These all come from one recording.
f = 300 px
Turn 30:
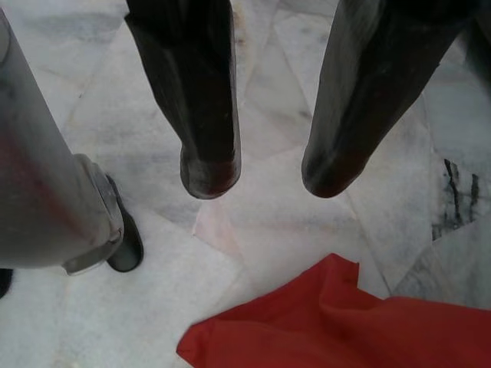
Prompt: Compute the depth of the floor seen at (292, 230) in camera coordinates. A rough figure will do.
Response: The distance between the camera and the floor seen at (292, 230) comes out to 0.62m.

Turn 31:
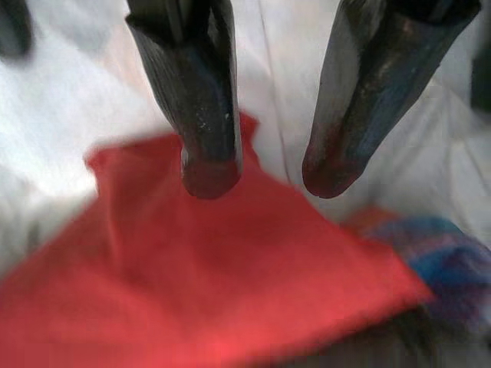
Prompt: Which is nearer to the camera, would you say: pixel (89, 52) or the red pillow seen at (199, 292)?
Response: Looking at pixel (89, 52) and the red pillow seen at (199, 292), the camera sits closer to the red pillow seen at (199, 292).

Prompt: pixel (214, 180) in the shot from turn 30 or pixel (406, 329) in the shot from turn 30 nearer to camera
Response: Out of pixel (214, 180) in the shot from turn 30 and pixel (406, 329) in the shot from turn 30, closest to the camera is pixel (214, 180) in the shot from turn 30.

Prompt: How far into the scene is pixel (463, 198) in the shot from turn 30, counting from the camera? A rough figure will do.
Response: The camera is separated from pixel (463, 198) in the shot from turn 30 by 0.71m.

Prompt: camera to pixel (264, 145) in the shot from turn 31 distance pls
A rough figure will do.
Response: The range from the camera to pixel (264, 145) in the shot from turn 31 is 0.70m.

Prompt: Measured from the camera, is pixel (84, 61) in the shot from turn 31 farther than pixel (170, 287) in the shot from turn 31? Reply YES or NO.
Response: YES

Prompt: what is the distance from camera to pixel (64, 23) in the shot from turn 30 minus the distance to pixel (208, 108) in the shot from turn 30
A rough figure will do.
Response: Relative to pixel (208, 108) in the shot from turn 30, pixel (64, 23) in the shot from turn 30 is further back by 0.57m.

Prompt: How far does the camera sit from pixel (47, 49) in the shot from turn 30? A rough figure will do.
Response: Relative to the camera, pixel (47, 49) in the shot from turn 30 sits at a depth of 0.61m.

